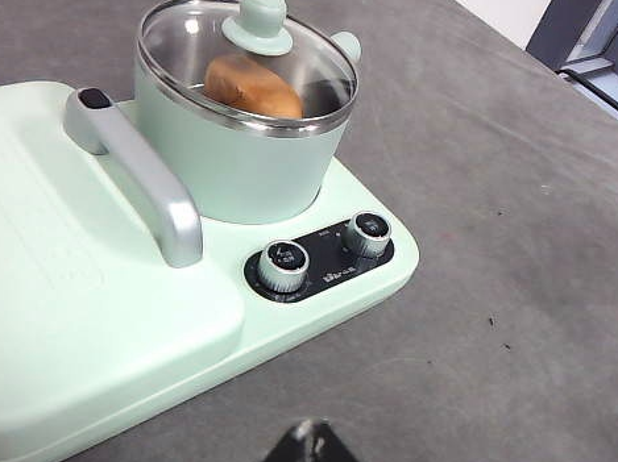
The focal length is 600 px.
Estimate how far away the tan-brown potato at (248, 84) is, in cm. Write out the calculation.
Actual span: about 7.5 cm
Opposite edges: (206, 68), (303, 106)
Apparent span = sqrt((303 - 206)^2 + (106 - 68)^2) = 104 px
Depth = focal length * actual span / apparent span = 600 * 7.5 / 104 = 43.3 cm
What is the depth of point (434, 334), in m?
0.503
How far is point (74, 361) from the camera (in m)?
0.301
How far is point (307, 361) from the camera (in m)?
0.450
